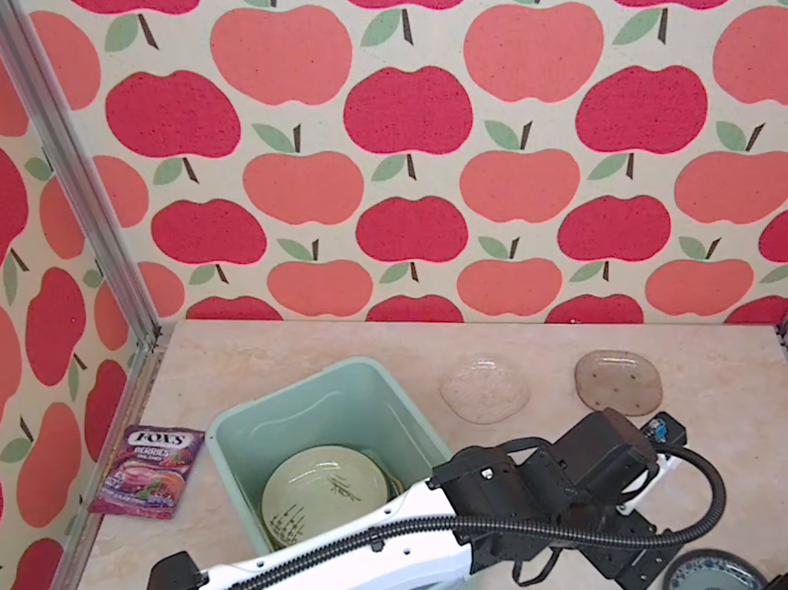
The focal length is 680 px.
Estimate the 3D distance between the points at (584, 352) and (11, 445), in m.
0.89
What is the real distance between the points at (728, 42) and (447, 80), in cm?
37.8
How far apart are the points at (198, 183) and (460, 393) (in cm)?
53.2
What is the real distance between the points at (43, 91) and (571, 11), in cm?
71.0
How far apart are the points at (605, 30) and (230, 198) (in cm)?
60.8
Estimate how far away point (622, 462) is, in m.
0.51
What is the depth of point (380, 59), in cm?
91.8
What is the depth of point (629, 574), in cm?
61.0
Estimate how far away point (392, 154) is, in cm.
102.4
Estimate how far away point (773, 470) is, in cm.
104.0
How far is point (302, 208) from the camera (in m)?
1.08
